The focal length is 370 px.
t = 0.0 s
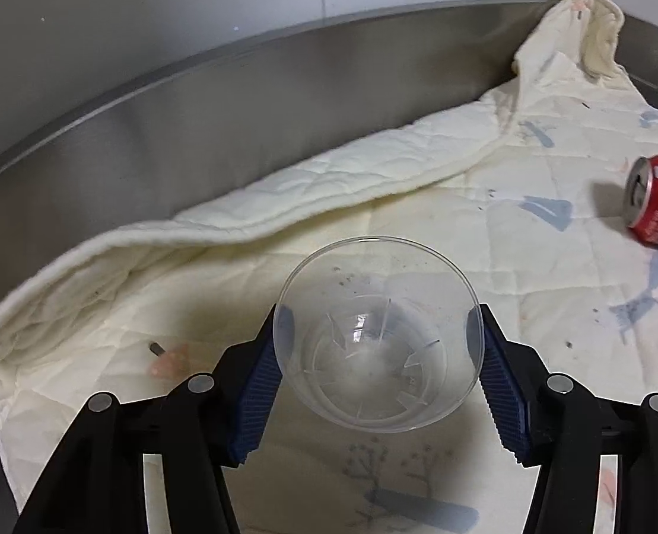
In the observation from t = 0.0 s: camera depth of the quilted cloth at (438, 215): 23.0 centimeters
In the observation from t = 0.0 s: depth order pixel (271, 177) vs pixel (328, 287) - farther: pixel (271, 177)
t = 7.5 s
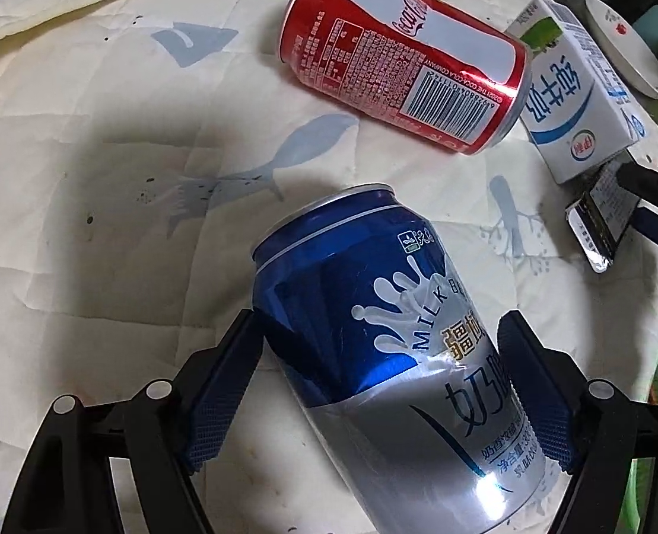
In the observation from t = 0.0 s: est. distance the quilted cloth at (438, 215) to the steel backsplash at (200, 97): 16.4 centimeters
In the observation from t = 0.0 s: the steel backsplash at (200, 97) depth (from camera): 17.5 centimeters
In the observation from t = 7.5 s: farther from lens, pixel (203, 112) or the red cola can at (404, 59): pixel (203, 112)
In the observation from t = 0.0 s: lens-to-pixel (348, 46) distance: 21.0 centimeters
